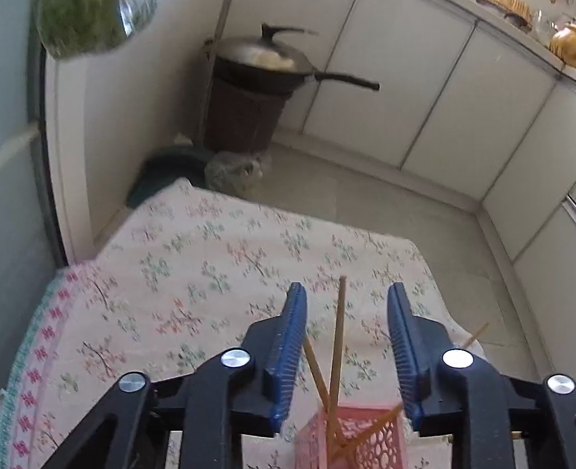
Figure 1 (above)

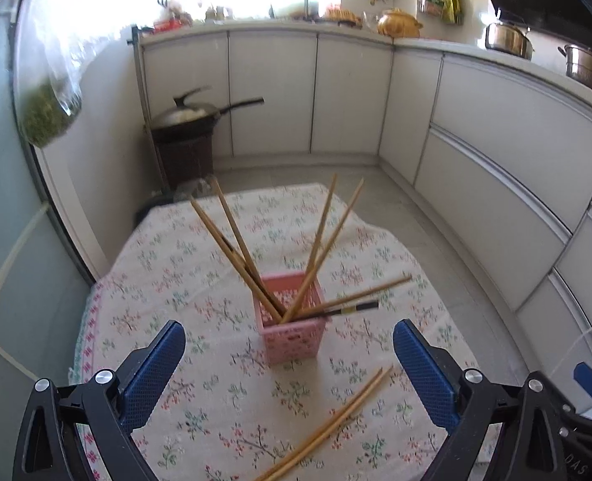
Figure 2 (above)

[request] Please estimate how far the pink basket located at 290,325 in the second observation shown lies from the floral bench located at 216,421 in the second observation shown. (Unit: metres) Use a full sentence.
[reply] The distance of the pink basket located at 290,325 in the second observation shown from the floral bench located at 216,421 in the second observation shown is about 0.162 metres.
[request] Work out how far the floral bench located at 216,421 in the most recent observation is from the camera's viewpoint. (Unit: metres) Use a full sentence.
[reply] Judging by eye, the floral bench located at 216,421 in the most recent observation is 0.245 metres from the camera.
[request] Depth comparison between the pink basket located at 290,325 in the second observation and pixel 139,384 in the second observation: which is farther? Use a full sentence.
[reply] Of the pink basket located at 290,325 in the second observation and pixel 139,384 in the second observation, the more remote from the camera is the pink basket located at 290,325 in the second observation.
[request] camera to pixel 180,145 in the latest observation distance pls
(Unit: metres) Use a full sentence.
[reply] Pixel 180,145 in the latest observation lies at roughly 0.888 metres from the camera.
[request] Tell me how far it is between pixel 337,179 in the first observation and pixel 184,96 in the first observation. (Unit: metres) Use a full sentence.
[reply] The distance separating pixel 337,179 in the first observation and pixel 184,96 in the first observation is roughly 0.636 metres.
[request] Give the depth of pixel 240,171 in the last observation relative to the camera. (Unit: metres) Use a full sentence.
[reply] The camera is separated from pixel 240,171 in the last observation by 1.309 metres.
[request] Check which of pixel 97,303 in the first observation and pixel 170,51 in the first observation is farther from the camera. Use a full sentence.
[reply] Between pixel 97,303 in the first observation and pixel 170,51 in the first observation, the one lying at greater depth is pixel 170,51 in the first observation.
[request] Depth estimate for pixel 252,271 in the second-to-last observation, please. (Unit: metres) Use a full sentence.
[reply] Pixel 252,271 in the second-to-last observation lies at roughly 0.481 metres from the camera.
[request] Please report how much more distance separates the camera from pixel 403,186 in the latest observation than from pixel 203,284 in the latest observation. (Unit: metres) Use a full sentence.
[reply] The depth of pixel 403,186 in the latest observation minus the depth of pixel 203,284 in the latest observation comes out to 0.825 metres.
